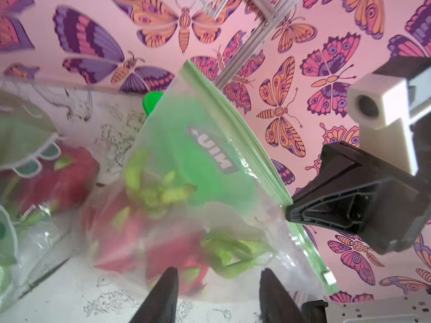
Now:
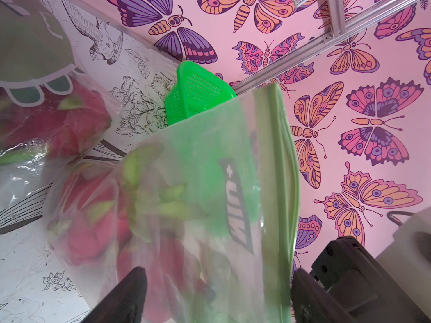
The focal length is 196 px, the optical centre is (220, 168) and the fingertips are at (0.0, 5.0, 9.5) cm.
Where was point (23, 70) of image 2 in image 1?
[21, 150]
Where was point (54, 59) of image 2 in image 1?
[41, 134]
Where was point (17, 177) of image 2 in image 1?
[39, 233]
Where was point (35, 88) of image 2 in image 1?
[33, 160]
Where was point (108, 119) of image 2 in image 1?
[97, 165]
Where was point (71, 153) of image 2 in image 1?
[76, 201]
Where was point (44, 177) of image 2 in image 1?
[60, 226]
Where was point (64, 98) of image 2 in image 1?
[57, 160]
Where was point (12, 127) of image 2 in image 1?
[24, 195]
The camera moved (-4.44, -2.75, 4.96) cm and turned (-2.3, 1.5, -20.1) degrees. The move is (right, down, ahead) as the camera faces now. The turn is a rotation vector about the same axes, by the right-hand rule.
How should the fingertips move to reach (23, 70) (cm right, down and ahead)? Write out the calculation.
Match in image 1: (21, 150)
Lens distortion: small
With the camera's turn undone = (21, 150) rotated by (2.3, -1.5, 20.1) degrees = (29, 71)
Disparity in x = 29 - 23 = 6 px, too small to triangulate
Depth by eye: about 18.7 cm
Right of the camera: about -18.9 cm
Down from the camera: about -8.8 cm
Offset = (right, down, depth) - fingertips = (-18.9, -8.8, 18.7) - (0.0, 5.0, 9.5) = (-18.9, -13.8, 9.2) cm
Would the fingertips close on that exact spot? no
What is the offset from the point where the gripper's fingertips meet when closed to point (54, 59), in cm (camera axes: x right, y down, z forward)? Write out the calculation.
Match in image 1: (41, 134)
Lens distortion: small
With the camera's turn undone = (41, 134) rotated by (2.3, -1.5, 20.1) degrees = (54, 62)
Disparity in y = 62 - 59 = 3 px, too small to triangulate
Depth by eye: about 20.9 cm
Right of the camera: about -17.7 cm
Down from the camera: about -10.9 cm
Offset = (right, down, depth) - fingertips = (-17.7, -10.9, 20.9) - (0.0, 5.0, 9.5) = (-17.7, -15.9, 11.4) cm
Would the fingertips close on that exact spot? no
